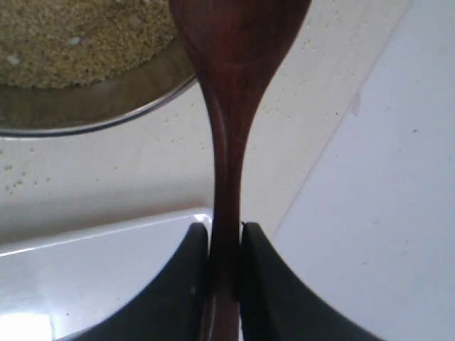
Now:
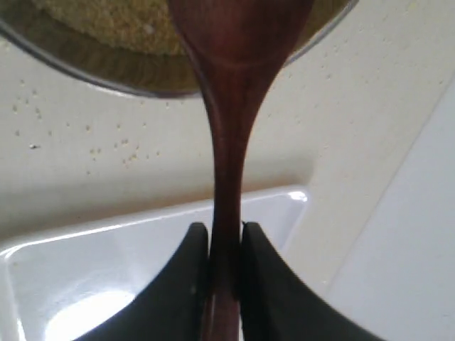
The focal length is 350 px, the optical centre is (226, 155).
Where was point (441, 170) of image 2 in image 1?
[332, 195]
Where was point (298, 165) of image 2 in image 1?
[202, 189]
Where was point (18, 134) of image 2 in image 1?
out of view
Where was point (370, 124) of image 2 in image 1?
[271, 152]
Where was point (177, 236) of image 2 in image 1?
[73, 261]
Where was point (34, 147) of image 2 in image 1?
out of view
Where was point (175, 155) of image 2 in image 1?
[68, 181]
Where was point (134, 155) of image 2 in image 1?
[20, 182]
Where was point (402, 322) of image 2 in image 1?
hidden
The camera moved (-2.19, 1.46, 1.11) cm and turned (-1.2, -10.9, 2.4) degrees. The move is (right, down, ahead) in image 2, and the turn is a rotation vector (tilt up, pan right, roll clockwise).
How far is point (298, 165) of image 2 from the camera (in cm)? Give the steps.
In image 1: (202, 189)
Lens distortion: small
Corrected for the turn = (202, 189) rotated by (1.2, 10.9, -2.4) degrees = (270, 181)
Parallax in x = 270 − 298 = -28 px
Pixels from centre = 270 − 226 = 44 px
Depth = (focal length × move right − pixels from centre × move ahead) / parallax = (350 × (-2.19) − 44 × 1.11) / (-28) = (-766.5 − 48.84) / (-28) = -815.34 / (-28) = 29.1 cm
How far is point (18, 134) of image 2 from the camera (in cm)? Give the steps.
In image 1: out of view, so can't triangulate
Depth by eye ≈ 17.0 cm
